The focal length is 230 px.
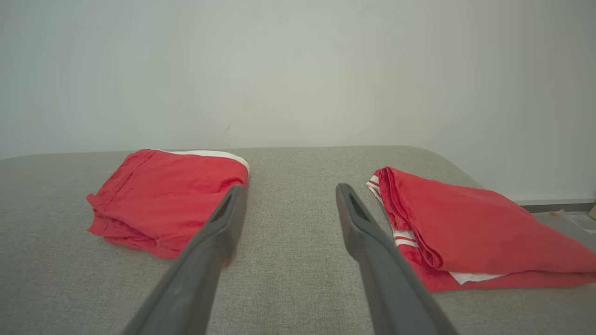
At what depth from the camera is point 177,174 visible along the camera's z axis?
292mm

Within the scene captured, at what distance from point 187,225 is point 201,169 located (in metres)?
0.10

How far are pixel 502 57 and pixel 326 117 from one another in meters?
0.45

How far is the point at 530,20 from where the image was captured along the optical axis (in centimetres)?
49.9

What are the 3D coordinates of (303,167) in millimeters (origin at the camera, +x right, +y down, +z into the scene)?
(8, -29, 395)

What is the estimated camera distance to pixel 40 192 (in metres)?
0.33

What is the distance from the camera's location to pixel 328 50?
1.779ft

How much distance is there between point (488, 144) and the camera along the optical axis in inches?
25.90

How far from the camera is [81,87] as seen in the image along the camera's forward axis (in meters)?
0.57

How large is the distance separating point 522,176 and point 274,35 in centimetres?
85.4

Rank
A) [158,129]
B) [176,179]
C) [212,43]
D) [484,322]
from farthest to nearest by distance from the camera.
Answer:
[158,129]
[212,43]
[176,179]
[484,322]

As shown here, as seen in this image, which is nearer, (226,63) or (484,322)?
(484,322)

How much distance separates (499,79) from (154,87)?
0.88m

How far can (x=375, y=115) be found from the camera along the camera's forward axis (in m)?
0.62

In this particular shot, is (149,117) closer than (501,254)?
No

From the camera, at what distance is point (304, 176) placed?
0.37 meters

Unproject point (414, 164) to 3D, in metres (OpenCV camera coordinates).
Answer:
(0.218, -0.037, 0.433)

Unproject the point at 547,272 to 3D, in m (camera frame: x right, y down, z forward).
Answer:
(0.247, 0.088, 0.216)

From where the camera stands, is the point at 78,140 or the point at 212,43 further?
the point at 78,140

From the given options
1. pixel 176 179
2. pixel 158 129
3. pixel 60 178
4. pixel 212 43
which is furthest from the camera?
pixel 158 129

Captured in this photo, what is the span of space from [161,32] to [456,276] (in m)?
0.71

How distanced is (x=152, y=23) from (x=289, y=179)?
0.51m

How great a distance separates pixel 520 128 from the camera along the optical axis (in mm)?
631
